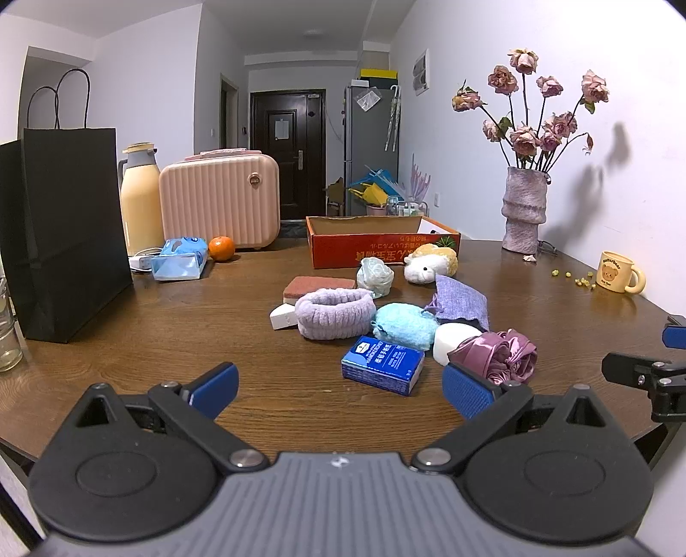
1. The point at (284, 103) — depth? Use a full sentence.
In camera coordinates, the point at (284, 103) has a depth of 4.39 m.
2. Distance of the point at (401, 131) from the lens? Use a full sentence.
The depth at the point at (401, 131) is 2.96 m.
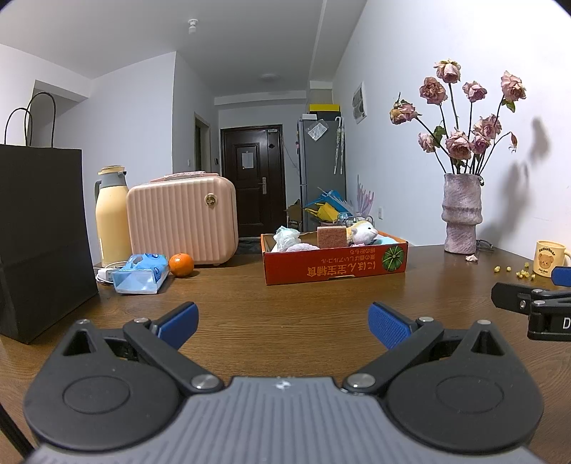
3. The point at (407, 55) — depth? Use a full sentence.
In camera coordinates, the point at (407, 55) has a depth of 1.18 m.
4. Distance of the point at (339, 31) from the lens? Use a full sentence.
The depth at the point at (339, 31) is 2.10 m.
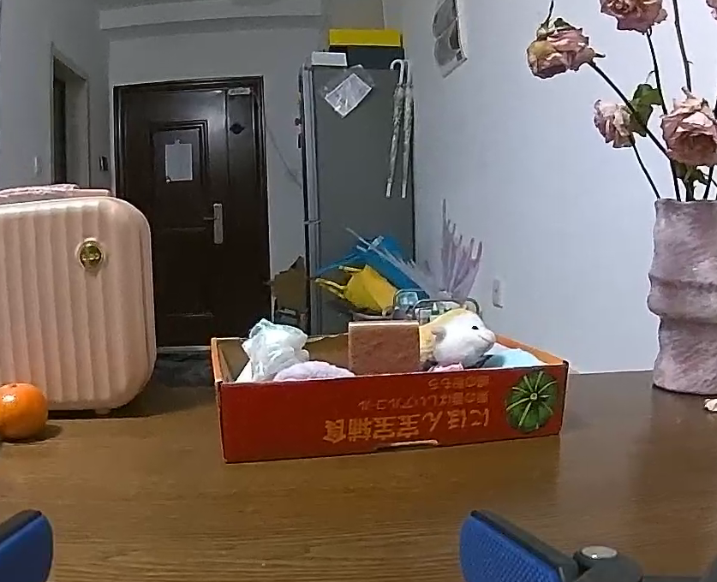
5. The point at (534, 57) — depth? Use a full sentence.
In camera coordinates, the point at (534, 57) has a depth of 0.61 m.
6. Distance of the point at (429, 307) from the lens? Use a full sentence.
The depth at the point at (429, 307) is 2.26 m.
